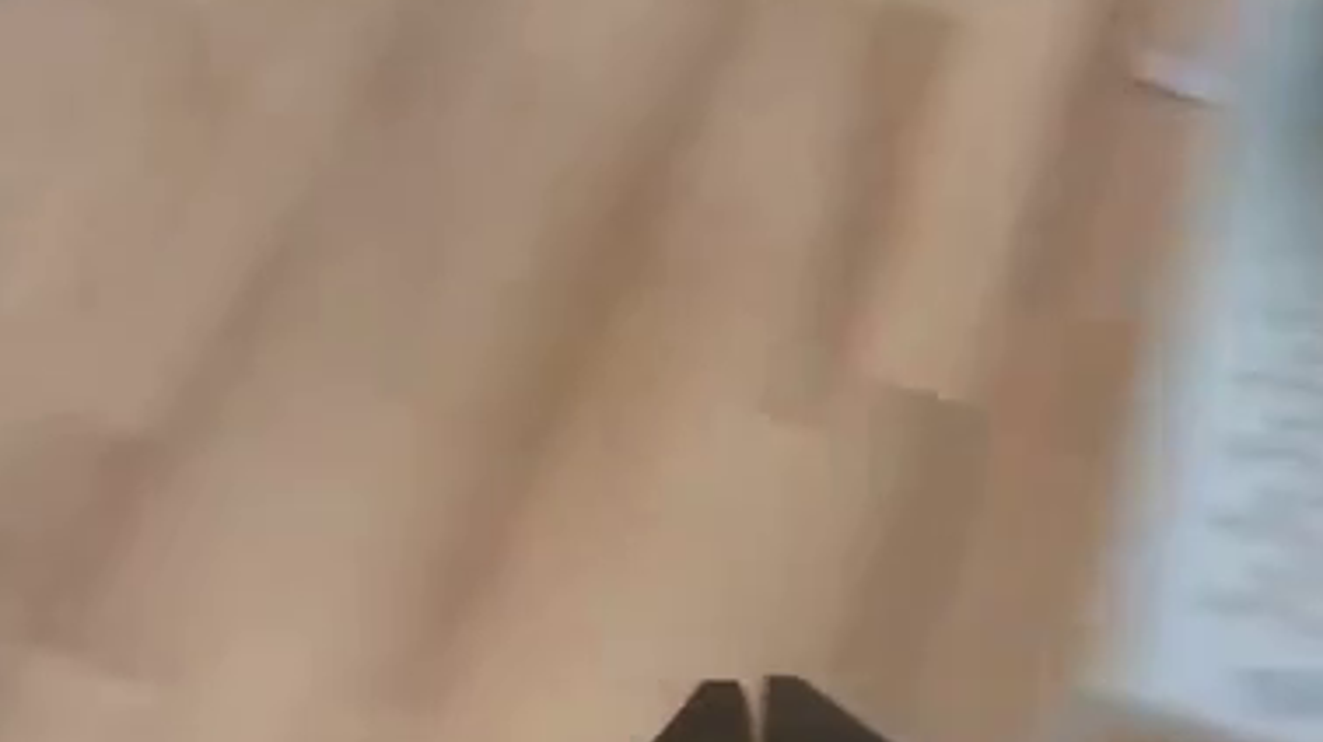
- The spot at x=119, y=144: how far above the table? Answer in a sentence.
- Relative to the table, the height of the spot at x=119, y=144 is 0.0 cm.
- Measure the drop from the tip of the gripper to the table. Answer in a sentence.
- The tool tip's height over the table is 24.1 cm.
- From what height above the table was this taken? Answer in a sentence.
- The camera is 35.0 cm above the table.
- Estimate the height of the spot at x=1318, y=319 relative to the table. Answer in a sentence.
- Measured up from the table, the spot at x=1318, y=319 is at 15.3 cm.
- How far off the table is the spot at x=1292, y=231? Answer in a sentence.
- Relative to the table, the height of the spot at x=1292, y=231 is 15.3 cm.
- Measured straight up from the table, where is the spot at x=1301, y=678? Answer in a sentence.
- Relative to the table, the height of the spot at x=1301, y=678 is 15.3 cm.
